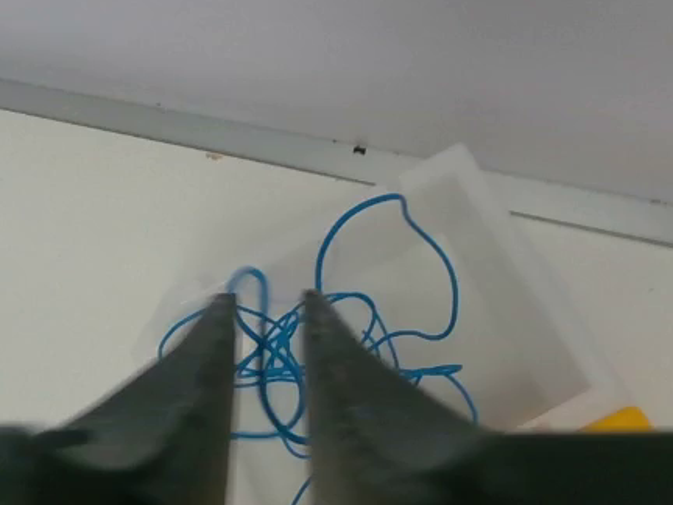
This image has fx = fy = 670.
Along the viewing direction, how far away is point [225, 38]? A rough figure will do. 32 centimeters
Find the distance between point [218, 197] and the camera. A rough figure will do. 38 centimeters
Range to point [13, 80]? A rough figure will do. 42 centimeters
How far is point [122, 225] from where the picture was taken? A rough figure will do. 38 centimeters
